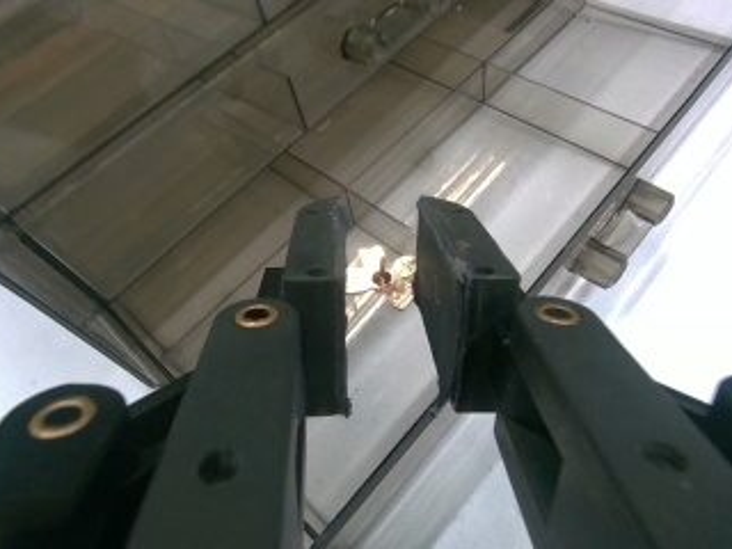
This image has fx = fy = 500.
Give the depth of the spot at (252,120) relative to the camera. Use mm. about 129 millimetres
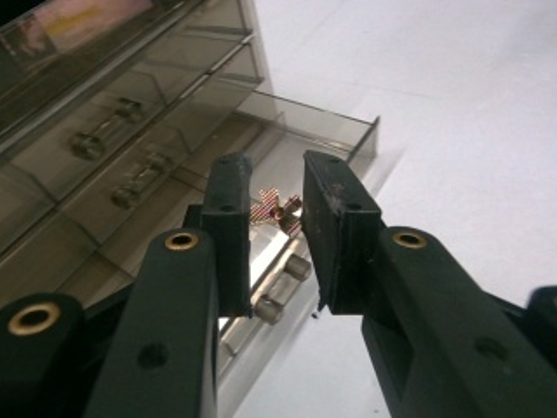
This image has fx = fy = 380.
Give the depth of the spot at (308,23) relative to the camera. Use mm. about 377 millimetres
